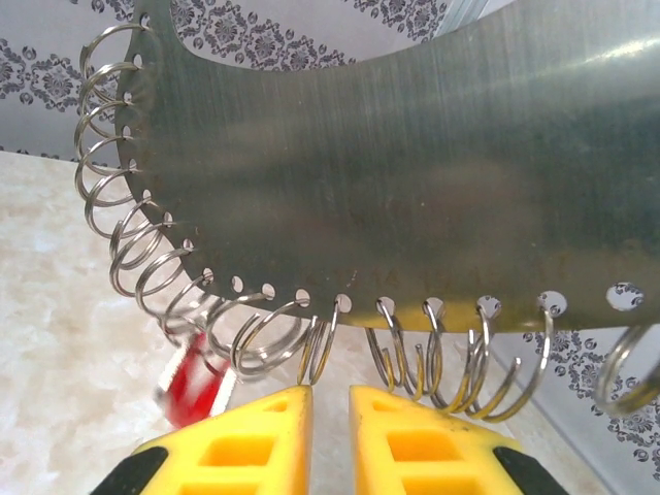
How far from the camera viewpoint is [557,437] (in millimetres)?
498

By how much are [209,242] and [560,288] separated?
7.6cm

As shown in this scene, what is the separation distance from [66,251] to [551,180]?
44.0cm

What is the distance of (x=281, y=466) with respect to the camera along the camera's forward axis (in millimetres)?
60

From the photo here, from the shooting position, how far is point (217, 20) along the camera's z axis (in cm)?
53.6

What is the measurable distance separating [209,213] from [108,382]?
27.6 centimetres

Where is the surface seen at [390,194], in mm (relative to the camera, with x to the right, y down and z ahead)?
(11, -10, 73)

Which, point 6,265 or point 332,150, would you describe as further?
point 6,265

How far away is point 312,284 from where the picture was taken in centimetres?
8.8

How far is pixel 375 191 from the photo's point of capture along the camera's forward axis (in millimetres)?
75

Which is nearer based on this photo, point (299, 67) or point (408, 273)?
point (408, 273)

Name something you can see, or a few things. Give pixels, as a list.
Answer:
- keyring (434, 349)

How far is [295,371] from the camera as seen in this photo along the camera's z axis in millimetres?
399

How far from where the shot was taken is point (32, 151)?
536 millimetres

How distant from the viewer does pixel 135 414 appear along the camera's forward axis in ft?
0.981

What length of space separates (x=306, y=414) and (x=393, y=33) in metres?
0.709

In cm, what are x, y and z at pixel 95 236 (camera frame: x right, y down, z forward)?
(-24.7, -1.6, 42.3)

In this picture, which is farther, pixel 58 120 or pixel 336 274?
pixel 58 120
